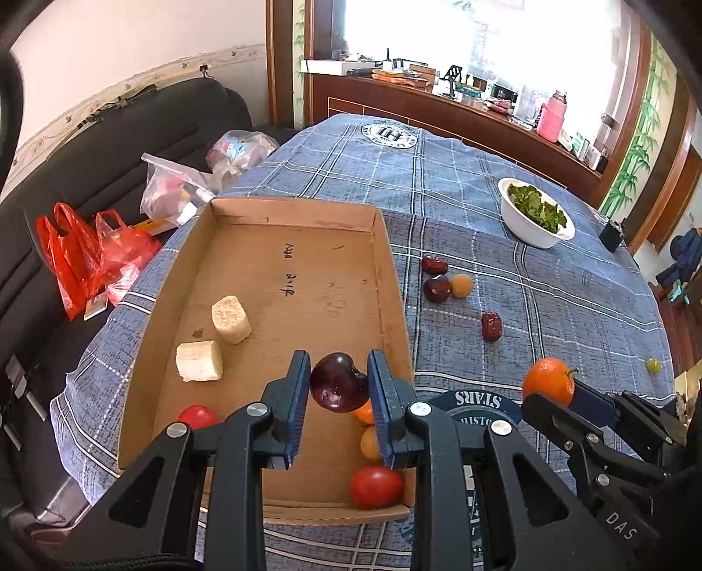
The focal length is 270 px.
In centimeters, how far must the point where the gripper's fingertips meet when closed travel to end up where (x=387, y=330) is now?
10.9

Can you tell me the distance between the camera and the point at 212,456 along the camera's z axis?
0.209 feet

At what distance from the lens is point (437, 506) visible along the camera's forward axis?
1.64 inches

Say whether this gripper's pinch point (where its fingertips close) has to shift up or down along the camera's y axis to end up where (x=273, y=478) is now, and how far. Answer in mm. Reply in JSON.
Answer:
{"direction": "down", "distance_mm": 100}

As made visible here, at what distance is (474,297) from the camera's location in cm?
27.1

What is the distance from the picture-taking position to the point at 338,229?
1.041ft

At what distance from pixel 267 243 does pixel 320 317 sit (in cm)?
11.2

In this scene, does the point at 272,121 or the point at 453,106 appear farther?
the point at 272,121

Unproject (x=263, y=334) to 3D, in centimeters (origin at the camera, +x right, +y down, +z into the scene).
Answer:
(-6.3, 4.0, 22.5)

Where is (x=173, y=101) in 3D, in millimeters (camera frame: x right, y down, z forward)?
(-640, -728, 726)

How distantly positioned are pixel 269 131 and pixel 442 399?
1250 mm

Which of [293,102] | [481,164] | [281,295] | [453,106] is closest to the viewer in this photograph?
[281,295]

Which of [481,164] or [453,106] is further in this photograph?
[453,106]

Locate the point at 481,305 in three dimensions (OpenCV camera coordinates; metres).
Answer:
(0.156, 0.020, 0.262)

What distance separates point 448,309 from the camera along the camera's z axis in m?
0.26

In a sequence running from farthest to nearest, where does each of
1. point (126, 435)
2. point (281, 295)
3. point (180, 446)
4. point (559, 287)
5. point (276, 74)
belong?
point (276, 74) → point (559, 287) → point (281, 295) → point (126, 435) → point (180, 446)

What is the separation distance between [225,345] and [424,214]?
0.975 feet

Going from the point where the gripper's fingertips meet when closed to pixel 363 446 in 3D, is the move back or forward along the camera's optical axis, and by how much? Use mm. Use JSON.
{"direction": "forward", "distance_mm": 33}

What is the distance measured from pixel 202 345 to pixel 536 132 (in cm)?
98.2

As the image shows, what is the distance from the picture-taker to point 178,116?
0.76 meters

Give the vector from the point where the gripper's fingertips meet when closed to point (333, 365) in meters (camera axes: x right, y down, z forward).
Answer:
(-0.002, -0.001, -0.016)

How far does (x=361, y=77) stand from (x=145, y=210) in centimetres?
88.1

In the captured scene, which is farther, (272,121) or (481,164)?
(272,121)

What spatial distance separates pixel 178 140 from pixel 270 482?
3.657 feet

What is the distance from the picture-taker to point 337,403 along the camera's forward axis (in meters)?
0.11

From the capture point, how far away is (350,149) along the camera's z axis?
0.46 metres

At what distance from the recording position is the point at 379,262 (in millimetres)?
275
